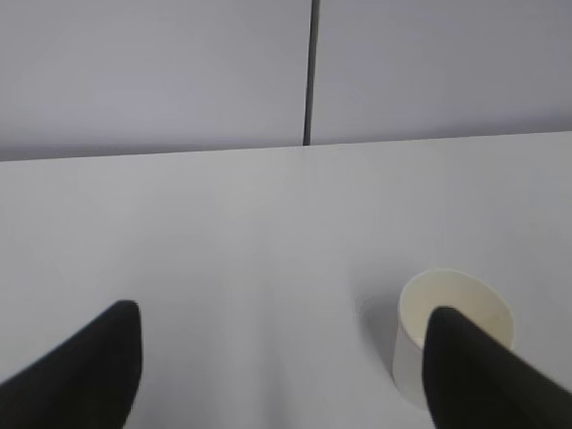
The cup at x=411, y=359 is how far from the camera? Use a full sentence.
Along the camera's viewing axis, the cup at x=411, y=359 is 12.2 in out.
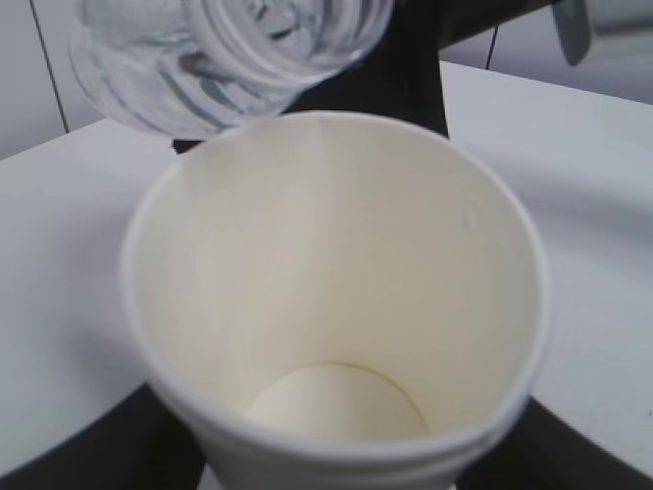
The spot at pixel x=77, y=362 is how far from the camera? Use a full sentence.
Along the camera's viewing axis, the spot at pixel x=77, y=362 is 8.8 in out.
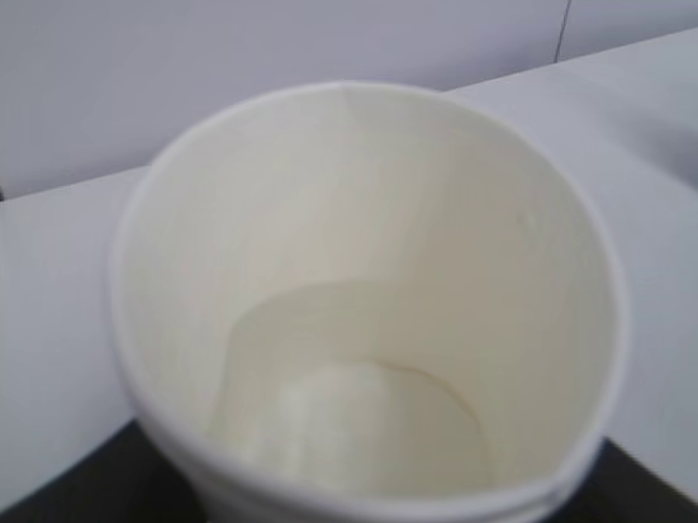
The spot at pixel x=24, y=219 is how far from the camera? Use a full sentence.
Along the camera's viewing axis, the spot at pixel x=24, y=219 is 11.0 in out.
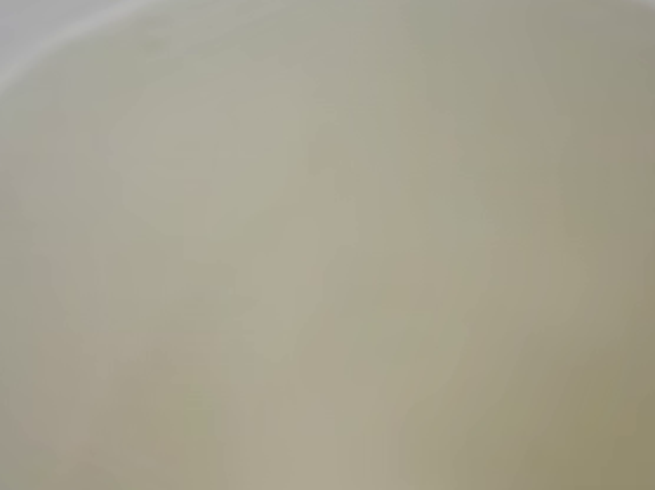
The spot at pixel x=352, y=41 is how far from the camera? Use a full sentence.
Along the camera's viewing axis, the spot at pixel x=352, y=41 is 4.4 in out.
